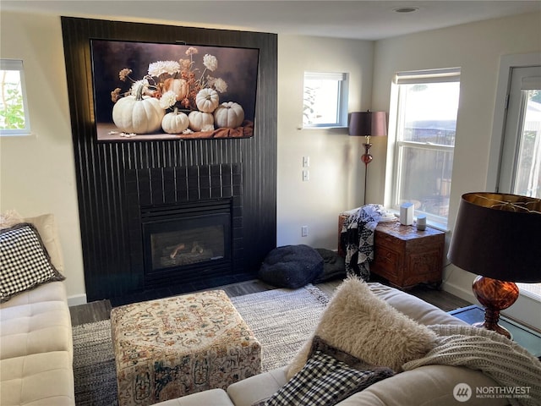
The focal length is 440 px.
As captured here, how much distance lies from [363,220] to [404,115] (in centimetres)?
119

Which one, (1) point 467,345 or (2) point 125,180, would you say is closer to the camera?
(1) point 467,345

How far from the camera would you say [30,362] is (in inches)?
81.1

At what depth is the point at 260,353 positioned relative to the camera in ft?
7.78

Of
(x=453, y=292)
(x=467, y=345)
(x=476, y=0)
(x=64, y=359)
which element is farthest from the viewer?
(x=453, y=292)

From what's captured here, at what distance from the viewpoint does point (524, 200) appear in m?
2.10

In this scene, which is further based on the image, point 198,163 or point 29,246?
point 198,163

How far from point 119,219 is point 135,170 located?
17.2 inches

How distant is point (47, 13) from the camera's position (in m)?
3.11

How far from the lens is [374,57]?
4543 millimetres

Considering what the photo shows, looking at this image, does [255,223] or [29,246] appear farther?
[255,223]

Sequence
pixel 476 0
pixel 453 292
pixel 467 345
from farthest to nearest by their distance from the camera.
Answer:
pixel 453 292 > pixel 476 0 > pixel 467 345

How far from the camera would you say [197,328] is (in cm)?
243

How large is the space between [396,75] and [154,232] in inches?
109

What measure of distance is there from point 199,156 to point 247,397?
8.14 ft

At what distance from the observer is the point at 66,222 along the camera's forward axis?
351 centimetres

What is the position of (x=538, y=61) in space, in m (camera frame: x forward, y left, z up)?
(3.01, -1.85, 0.98)

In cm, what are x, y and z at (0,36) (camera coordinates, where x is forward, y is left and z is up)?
(308, 191, 117)

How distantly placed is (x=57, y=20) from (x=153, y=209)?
1.61m

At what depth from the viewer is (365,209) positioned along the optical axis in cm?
426

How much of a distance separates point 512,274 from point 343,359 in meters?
0.76

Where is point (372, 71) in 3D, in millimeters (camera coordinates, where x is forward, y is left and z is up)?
(4574, -1068, 1379)

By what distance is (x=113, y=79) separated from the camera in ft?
10.7
